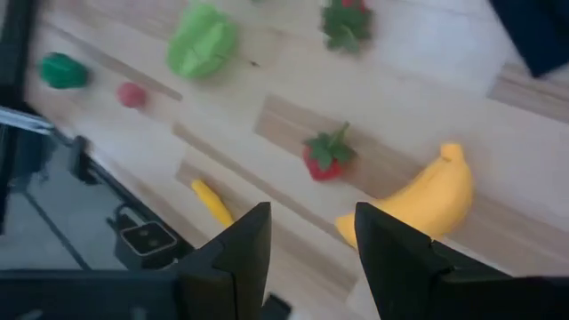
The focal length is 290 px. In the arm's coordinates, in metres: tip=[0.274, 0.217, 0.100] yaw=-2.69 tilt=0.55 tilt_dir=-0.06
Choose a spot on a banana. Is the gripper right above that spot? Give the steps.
Banana: pixel (429, 204)
Where the gripper would land: (376, 173)
Gap right in the image ≈ 0.037 m
Gap up in the image ≈ -0.013 m
Image right, in the arm's axes = (cos(yaw), sin(yaw)) = (cos(-2.69), sin(-2.69)) = (-0.900, -0.436)
Image up, in the arm's axes = (-sin(yaw), cos(yaw)) = (0.436, -0.900)
Move = gap right · image right + gap up · image up = 0.037 · (-0.900, -0.436) + (-0.013) · (0.436, -0.900) = (-0.039, -0.004) m
Target = tip + move = (0.274, 0.217) + (-0.039, -0.004) = (0.235, 0.213) m
Length of the move = √((-0.039)² + (-0.004)²) = 0.039 m
Lined up (within 0.02 m)? 0.039 ≥ 0.02, so no
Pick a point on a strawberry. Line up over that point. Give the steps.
Strawberry: pixel (326, 154)
Where the gripper would land: (376, 173)
Gap right in the image ≈ -0.027 m
Gap up in the image ≈ 0.014 m
Image right, in the arm's axes = (cos(yaw), sin(yaw)) = (cos(-2.69), sin(-2.69)) = (-0.900, -0.436)
Image up, in the arm's axes = (-sin(yaw), cos(yaw)) = (0.436, -0.900)
Move = gap right · image right + gap up · image up = -0.027 · (-0.900, -0.436) + 0.014 · (0.436, -0.900) = (0.030, -0.001) m
Target = tip + move = (0.274, 0.217) + (0.030, -0.001) = (0.304, 0.216) m
Length of the move = √(0.030² + (-0.001)²) = 0.030 m
Lined up to begin with (within 0.02 m)? 0.030 ≥ 0.02, so no
